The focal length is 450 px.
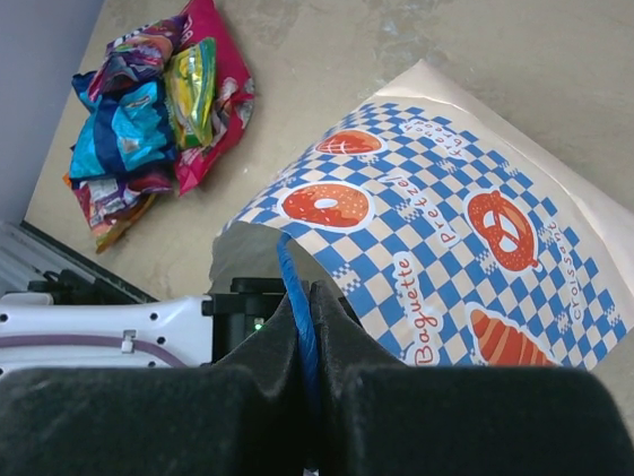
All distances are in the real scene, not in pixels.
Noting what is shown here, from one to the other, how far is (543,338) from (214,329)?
220 mm

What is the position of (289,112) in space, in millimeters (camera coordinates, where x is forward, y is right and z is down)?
(605, -37, -171)

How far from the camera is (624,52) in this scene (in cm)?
46.1

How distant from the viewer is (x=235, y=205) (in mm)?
622

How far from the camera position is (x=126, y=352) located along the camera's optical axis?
30.4cm

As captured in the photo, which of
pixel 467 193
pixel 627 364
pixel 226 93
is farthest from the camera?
pixel 226 93

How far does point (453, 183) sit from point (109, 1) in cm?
77.2

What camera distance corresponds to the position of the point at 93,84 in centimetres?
58.3

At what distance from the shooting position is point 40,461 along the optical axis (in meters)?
0.030

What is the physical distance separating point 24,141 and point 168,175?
0.329m

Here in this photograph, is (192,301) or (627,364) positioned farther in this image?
(627,364)

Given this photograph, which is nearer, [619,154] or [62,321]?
[62,321]

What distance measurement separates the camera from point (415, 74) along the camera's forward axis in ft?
1.224

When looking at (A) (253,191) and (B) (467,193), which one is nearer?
(B) (467,193)

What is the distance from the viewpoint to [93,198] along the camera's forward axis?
0.648 metres

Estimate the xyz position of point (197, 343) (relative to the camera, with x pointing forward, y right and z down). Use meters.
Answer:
(0.321, -0.087, 0.076)

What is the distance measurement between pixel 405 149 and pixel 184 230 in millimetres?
447

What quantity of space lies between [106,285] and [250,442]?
0.731 metres

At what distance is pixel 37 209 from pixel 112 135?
313mm

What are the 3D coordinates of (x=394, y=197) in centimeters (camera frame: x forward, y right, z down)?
(24.4, 4.3, -2.2)

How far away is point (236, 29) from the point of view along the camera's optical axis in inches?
25.81

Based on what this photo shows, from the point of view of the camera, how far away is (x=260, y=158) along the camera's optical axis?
61.4 cm

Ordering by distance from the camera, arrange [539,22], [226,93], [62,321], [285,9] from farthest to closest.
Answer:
1. [285,9]
2. [226,93]
3. [539,22]
4. [62,321]
